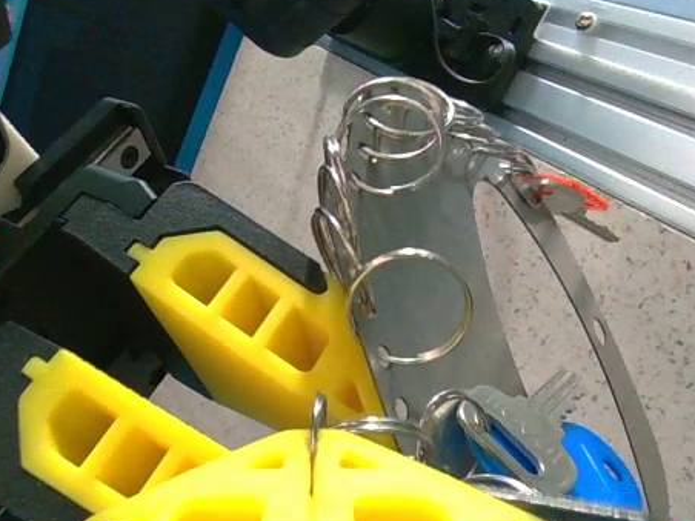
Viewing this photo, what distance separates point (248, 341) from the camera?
11.3cm

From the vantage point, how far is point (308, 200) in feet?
1.662

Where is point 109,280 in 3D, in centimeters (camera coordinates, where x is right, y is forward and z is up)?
(-5.1, 12.4, -0.4)

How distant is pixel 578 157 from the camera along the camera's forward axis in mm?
333

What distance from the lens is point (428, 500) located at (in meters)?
0.072

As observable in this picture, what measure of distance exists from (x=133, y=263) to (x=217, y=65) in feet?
2.021

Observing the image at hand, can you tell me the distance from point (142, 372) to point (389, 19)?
0.300 meters

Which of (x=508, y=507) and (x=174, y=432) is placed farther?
(x=174, y=432)

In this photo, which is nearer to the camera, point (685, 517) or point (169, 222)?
point (169, 222)

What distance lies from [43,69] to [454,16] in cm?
43.8

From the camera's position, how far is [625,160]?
31.5 centimetres

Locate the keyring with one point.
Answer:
[428, 232]

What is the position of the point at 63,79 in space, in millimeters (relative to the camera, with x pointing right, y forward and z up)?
(-303, 612, 194)

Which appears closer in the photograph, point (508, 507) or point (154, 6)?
point (508, 507)

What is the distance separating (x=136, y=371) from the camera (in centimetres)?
15.5

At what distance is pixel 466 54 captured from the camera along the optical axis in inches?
15.14

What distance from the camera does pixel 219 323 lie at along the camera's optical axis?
0.113 meters

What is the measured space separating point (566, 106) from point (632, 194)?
0.214 feet
